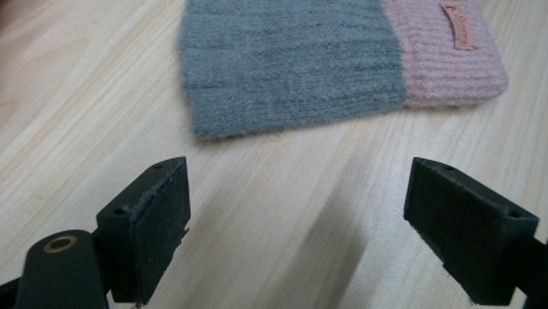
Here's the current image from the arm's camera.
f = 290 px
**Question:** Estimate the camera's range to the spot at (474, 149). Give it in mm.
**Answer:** about 141 mm

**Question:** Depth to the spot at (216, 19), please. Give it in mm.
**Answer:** about 144 mm

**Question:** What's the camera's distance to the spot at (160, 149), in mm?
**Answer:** about 123 mm

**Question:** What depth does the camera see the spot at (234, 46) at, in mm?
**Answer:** about 137 mm

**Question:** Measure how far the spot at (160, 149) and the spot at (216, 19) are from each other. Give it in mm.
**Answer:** about 72 mm

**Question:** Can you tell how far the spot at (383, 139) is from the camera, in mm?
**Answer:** about 137 mm

